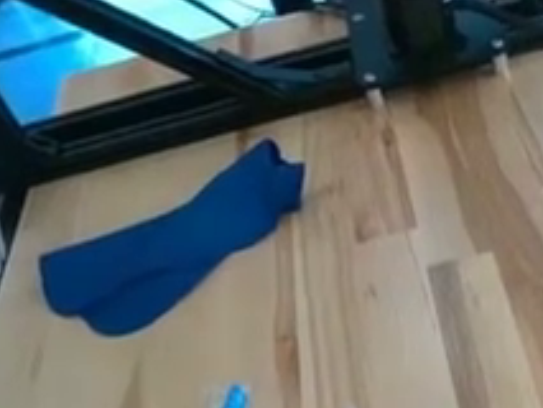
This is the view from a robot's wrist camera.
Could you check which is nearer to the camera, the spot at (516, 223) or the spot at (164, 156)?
The spot at (516, 223)
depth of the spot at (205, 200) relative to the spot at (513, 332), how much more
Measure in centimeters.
15.2 cm
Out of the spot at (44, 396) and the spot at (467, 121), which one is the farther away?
The spot at (467, 121)
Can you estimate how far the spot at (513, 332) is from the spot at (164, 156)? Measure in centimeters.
36.9 cm
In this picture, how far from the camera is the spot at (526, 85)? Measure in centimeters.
64.6 cm
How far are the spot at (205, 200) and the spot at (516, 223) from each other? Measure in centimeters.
22.1 cm
